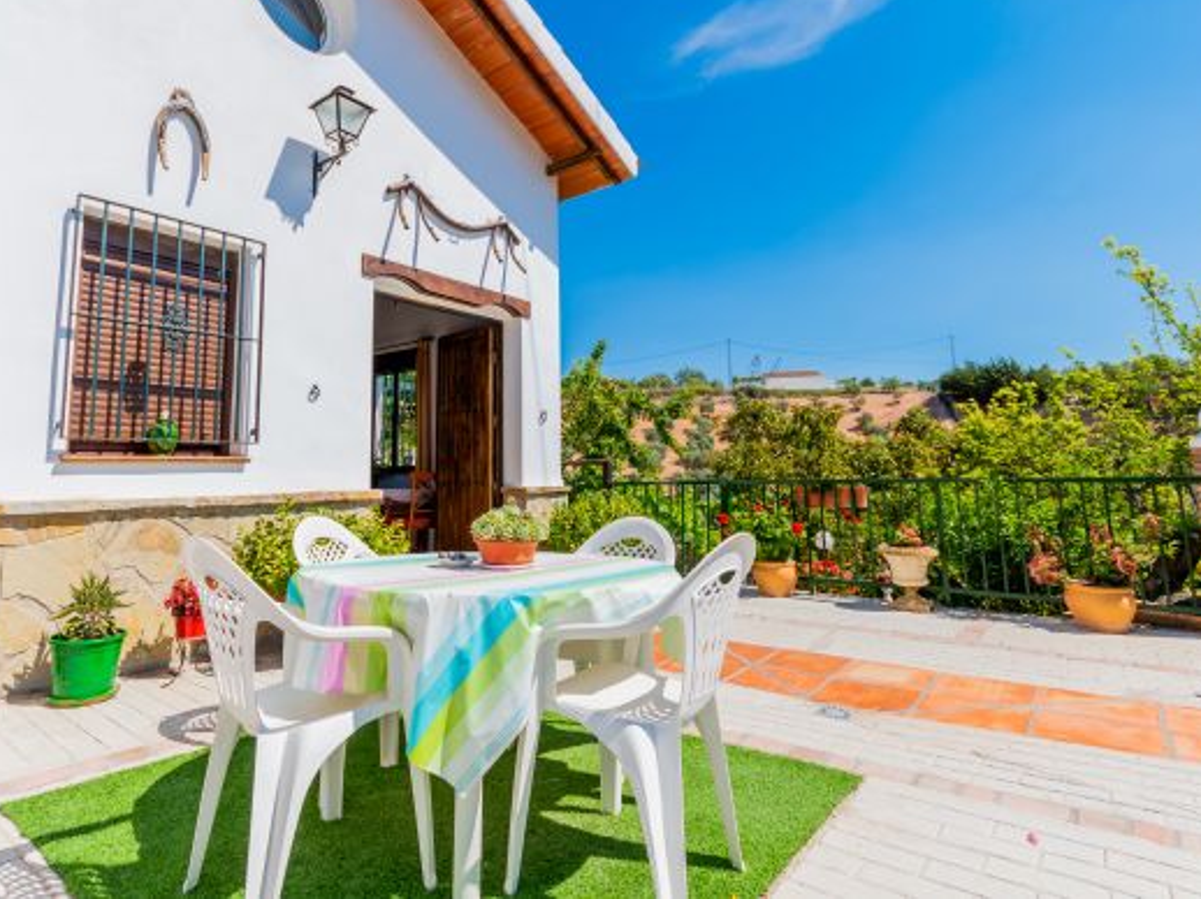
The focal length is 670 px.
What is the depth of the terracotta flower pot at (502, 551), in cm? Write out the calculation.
Endpoints: (476, 549), (537, 551)
True span ≈ 21.9 cm
Span in the image = sqrt((537 - 476)^2 + (551 - 549)^2) = 61 px
Distance = focal length * true span / span in the image = 670 * 21.9 / 61 = 240.5 cm
